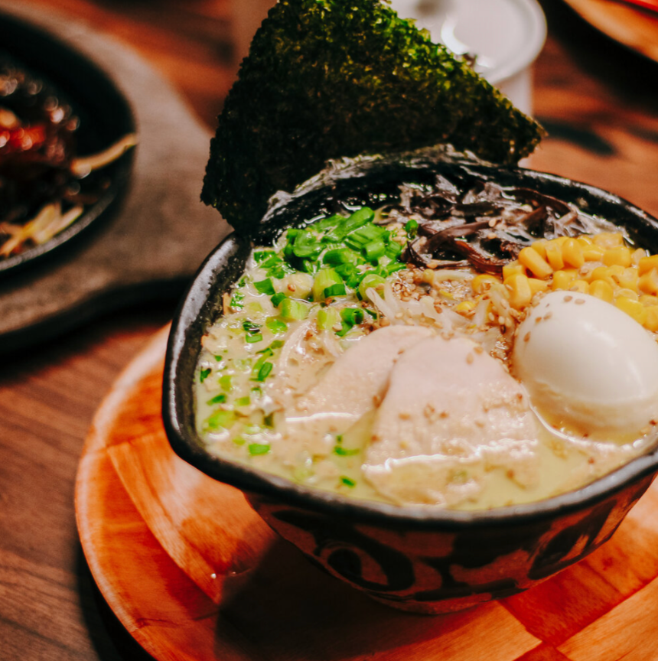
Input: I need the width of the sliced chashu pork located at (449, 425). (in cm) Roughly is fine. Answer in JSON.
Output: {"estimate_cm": 6}
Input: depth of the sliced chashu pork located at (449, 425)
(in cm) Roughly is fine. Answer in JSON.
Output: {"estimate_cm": 32}
